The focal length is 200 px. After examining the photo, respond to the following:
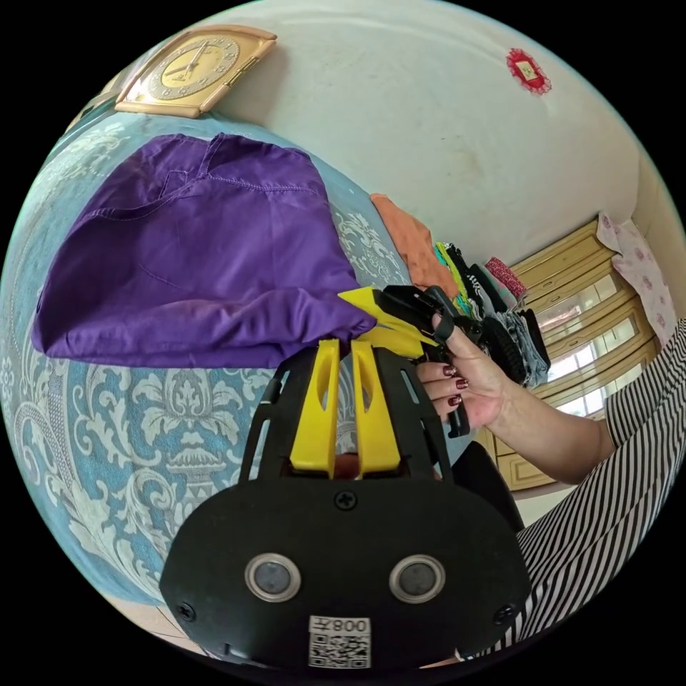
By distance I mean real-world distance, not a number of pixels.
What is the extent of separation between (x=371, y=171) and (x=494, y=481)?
1.28 metres

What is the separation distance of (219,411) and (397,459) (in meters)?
0.17

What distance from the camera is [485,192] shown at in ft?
2.60

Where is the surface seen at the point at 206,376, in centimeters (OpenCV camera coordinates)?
(-13.4, 2.5, 16.4)

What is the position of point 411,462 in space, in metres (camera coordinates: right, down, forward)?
(0.023, 0.039, 0.062)

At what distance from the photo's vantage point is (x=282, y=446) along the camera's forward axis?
67mm

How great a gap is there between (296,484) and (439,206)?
1351 mm

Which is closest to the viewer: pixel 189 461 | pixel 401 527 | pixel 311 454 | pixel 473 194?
pixel 401 527

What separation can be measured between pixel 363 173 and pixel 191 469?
1.12 meters

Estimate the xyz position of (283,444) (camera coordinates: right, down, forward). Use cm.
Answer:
(-2.3, 3.5, 6.8)

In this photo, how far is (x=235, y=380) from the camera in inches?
7.24

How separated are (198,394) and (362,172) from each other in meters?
1.06

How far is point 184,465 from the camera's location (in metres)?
0.12

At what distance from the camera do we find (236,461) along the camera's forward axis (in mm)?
152

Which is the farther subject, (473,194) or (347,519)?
(473,194)

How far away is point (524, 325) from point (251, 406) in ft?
4.52

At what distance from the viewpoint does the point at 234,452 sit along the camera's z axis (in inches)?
6.07

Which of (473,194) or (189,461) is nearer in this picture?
(189,461)

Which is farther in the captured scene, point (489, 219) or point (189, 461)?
point (489, 219)

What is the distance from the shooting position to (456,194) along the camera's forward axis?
0.83 metres

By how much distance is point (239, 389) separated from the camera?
183 mm

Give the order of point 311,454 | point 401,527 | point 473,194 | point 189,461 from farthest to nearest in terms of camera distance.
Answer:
point 473,194 > point 189,461 > point 311,454 > point 401,527

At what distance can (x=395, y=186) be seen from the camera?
0.80 meters
